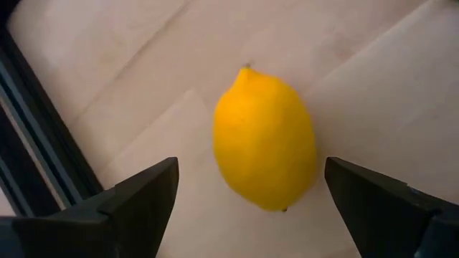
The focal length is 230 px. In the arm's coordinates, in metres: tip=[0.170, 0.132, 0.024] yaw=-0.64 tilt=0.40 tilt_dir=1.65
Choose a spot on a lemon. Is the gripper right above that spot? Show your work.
Lemon: pixel (265, 140)
Going straight down, the gripper lands at: (252, 171)
Error right in the image ≈ 0.007 m
Error up in the image ≈ 0.016 m
Image right, in the arm's axes = (cos(yaw), sin(yaw)) = (cos(-0.64), sin(-0.64)) = (0.802, -0.597)
Image up, in the arm's axes = (-sin(yaw), cos(yaw)) = (0.597, 0.802)
Move = error right * image right + error up * image up = 0.007 * (0.802, -0.597) + 0.016 * (0.597, 0.802) = (0.015, 0.009) m
Goal = tip + move = (0.170, 0.132) + (0.015, 0.009) = (0.185, 0.141) m
Length of the move = sqrt(0.015^2 + 0.009^2) = 0.017 m
Lined up (within 0.02 m)? 0.017 < 0.02, so yes
